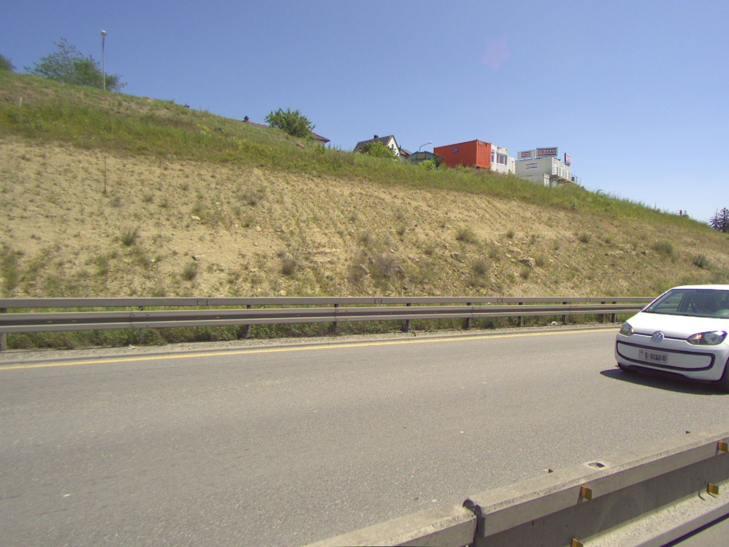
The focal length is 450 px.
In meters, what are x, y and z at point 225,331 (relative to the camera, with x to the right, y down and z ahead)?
(-2.84, 1.14, 9.41)

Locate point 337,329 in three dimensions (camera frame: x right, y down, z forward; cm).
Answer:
(-60, 123, 1028)

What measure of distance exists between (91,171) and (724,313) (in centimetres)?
1862

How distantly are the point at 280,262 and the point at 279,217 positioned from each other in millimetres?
3424

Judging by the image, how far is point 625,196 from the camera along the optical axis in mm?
38339

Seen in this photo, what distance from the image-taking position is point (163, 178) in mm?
17662

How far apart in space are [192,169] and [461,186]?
16.2 m

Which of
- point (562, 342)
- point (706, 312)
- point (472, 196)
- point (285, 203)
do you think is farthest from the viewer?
point (472, 196)

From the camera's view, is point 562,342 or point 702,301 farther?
point 562,342

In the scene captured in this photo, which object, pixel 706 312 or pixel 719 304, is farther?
pixel 719 304

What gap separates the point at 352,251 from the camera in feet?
57.2

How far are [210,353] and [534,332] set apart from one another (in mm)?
7892

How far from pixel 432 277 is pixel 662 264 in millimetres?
19363

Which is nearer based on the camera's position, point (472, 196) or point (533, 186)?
point (472, 196)

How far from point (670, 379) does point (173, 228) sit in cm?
1427

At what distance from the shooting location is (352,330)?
34.3 feet

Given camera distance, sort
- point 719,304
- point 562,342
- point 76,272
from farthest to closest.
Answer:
1. point 76,272
2. point 562,342
3. point 719,304

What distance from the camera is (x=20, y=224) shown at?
13244 millimetres

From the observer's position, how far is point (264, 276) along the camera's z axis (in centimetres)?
1441

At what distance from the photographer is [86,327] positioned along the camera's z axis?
8343 millimetres

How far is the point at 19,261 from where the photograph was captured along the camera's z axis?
470 inches

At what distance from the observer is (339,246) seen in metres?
17.4

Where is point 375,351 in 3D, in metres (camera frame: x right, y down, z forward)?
(0.21, 1.40, 8.38)
